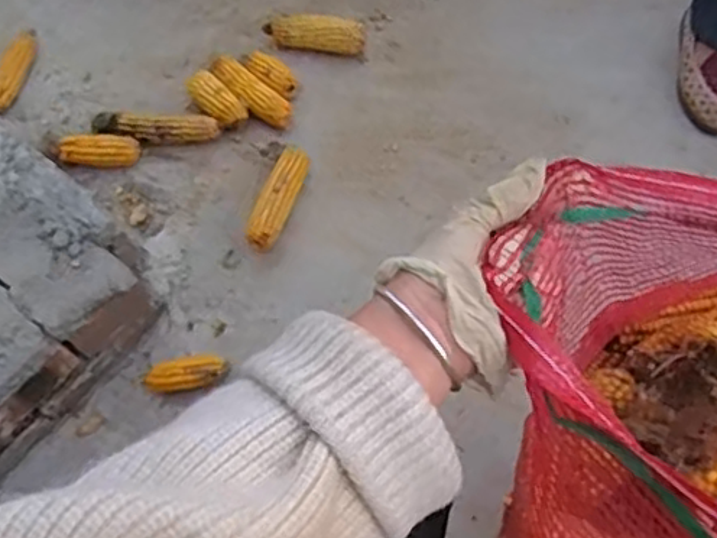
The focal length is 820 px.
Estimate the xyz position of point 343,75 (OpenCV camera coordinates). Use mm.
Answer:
(-23, -306, 1312)

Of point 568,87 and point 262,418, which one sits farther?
point 568,87

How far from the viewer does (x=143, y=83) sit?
1358mm

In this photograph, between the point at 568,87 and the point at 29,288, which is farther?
the point at 568,87

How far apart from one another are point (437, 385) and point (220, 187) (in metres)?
0.861

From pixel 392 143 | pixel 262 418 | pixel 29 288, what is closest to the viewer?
pixel 262 418

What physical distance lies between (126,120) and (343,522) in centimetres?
102.2

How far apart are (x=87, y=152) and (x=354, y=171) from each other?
0.397 meters

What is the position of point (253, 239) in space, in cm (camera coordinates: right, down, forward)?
(-13.9, -3.9, 110.2)

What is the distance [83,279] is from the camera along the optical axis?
3.386 ft

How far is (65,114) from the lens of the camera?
1351 millimetres

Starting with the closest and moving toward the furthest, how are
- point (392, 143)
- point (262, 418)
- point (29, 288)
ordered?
point (262, 418), point (29, 288), point (392, 143)

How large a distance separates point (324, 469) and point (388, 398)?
0.135ft

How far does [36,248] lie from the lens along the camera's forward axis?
3.483ft

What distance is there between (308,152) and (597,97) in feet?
1.452

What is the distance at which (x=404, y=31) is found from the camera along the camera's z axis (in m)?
1.358

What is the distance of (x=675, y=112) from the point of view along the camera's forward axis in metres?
1.193

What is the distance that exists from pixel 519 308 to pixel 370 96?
0.922 meters

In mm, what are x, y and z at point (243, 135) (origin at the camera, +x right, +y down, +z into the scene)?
(-174, -204, 1264)

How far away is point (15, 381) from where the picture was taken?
971 mm

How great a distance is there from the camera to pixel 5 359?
3.206 feet

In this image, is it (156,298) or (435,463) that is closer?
(435,463)

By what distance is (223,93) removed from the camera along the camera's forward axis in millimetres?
1262
